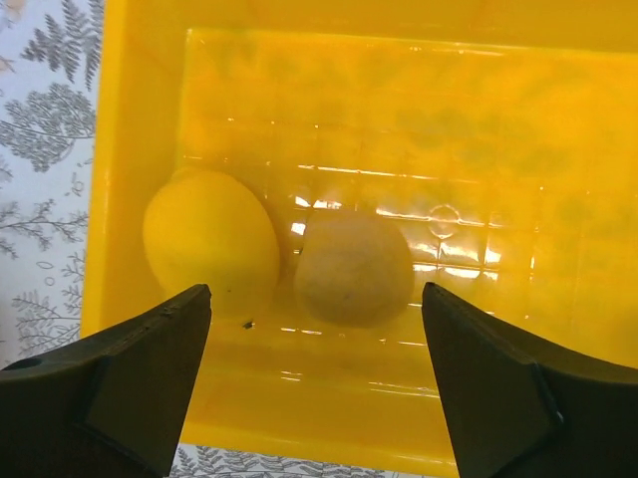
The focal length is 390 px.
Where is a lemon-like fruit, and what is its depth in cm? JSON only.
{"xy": [209, 234], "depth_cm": 18.7}
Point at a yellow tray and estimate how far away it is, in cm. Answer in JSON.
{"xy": [477, 117], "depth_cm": 23.5}
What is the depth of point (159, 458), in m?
0.103
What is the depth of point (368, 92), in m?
0.239
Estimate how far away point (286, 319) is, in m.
0.247
